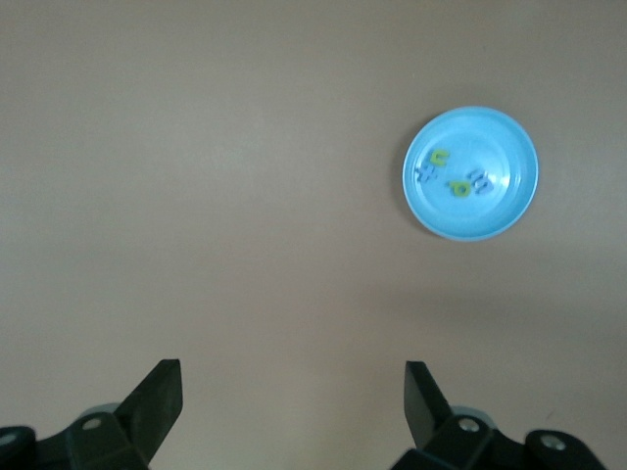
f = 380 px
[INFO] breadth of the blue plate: 0.198 m
